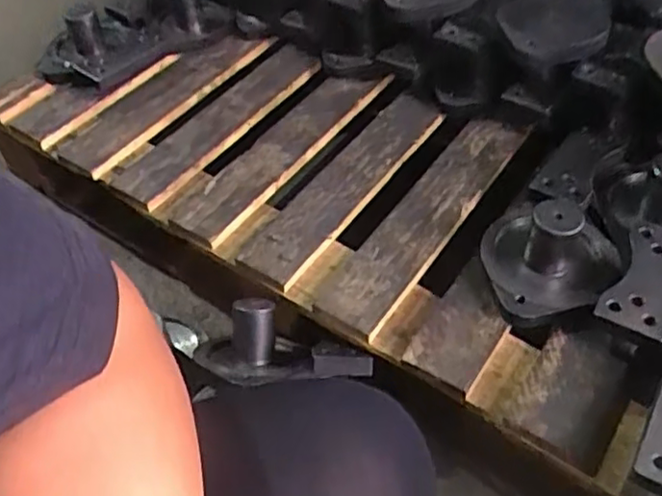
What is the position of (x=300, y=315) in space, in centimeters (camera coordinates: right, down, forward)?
(-3.4, 7.5, 73.5)

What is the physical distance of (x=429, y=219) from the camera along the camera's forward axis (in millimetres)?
785

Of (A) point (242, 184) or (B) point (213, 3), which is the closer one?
(A) point (242, 184)

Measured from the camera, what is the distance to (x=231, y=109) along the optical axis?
0.996 m

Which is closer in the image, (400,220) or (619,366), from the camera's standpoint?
(619,366)

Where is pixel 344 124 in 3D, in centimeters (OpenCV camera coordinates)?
(1.9, -16.9, 91.3)

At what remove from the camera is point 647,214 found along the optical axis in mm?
751

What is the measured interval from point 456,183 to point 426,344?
0.238 metres

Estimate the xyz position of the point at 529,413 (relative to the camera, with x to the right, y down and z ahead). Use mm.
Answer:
(183, 153, 624)

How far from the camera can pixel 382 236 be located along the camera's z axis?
2.527 ft

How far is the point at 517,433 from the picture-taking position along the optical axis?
61.6cm

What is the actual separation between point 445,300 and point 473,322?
0.124 feet

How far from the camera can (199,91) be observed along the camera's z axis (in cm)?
101.4

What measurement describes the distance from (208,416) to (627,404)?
49.5 cm

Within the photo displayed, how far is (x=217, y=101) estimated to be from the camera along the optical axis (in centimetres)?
98.0

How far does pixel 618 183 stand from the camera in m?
0.784

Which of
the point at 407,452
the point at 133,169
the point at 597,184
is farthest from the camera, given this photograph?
the point at 133,169

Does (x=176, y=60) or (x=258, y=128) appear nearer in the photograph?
(x=258, y=128)

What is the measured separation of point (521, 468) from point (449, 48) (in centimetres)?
53.2

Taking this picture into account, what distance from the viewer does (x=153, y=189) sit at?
0.885 metres

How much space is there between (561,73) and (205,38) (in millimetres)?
610

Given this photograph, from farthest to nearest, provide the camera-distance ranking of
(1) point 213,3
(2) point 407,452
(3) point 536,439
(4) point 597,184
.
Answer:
(1) point 213,3, (4) point 597,184, (3) point 536,439, (2) point 407,452

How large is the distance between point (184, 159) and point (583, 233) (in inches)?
20.47
